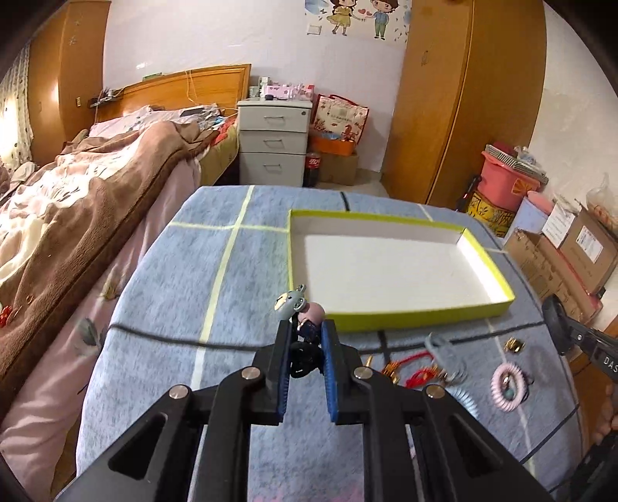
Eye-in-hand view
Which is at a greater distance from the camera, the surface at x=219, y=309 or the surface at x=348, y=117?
surface at x=348, y=117

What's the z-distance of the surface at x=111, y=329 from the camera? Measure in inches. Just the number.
6.3

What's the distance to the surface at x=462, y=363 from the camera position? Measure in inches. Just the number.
7.0

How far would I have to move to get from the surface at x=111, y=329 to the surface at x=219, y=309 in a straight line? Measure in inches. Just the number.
4.4

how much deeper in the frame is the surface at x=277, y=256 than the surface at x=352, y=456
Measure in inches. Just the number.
5.5

